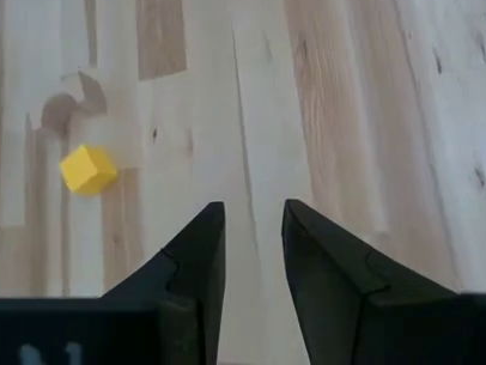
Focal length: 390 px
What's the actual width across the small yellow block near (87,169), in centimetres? 3.9 cm
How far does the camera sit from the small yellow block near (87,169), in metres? 0.309 m
